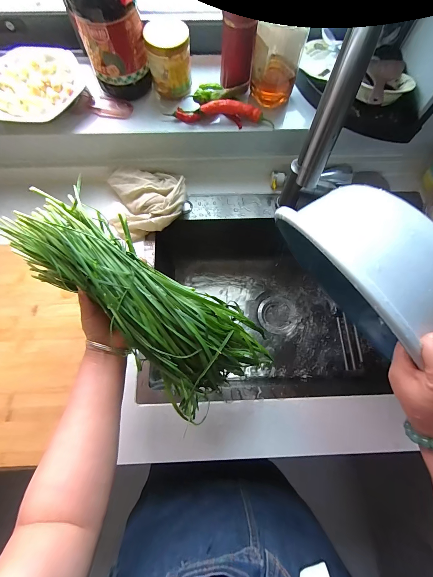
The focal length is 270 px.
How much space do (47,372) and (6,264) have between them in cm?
23.9

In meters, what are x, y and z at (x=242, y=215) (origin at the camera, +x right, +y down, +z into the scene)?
(0.059, -0.170, 0.622)

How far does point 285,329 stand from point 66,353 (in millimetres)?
528

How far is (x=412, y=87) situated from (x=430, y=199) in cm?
22.2

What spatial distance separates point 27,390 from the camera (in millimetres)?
464

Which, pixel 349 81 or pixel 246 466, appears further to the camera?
pixel 246 466

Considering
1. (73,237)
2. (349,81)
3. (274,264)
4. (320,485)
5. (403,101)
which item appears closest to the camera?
(349,81)

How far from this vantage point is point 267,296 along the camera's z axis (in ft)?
2.53

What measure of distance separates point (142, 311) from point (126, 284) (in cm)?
3.6

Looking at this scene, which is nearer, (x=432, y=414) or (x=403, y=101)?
(x=432, y=414)

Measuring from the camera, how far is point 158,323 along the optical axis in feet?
1.03

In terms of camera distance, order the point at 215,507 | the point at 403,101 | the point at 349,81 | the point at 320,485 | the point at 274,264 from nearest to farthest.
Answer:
1. the point at 349,81
2. the point at 215,507
3. the point at 403,101
4. the point at 274,264
5. the point at 320,485

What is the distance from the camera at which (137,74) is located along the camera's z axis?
0.53 meters

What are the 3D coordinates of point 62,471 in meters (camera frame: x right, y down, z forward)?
(-0.168, 0.201, 0.293)

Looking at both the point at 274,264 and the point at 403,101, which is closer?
the point at 403,101

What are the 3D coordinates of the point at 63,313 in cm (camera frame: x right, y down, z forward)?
(-29.7, 4.8, 52.0)

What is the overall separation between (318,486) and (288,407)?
107.2cm

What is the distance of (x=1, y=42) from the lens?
23.68 inches

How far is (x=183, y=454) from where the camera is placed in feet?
1.50

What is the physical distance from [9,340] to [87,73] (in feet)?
1.91

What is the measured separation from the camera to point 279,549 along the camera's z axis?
12.90 inches

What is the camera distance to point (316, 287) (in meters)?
0.74

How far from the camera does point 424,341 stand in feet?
0.81
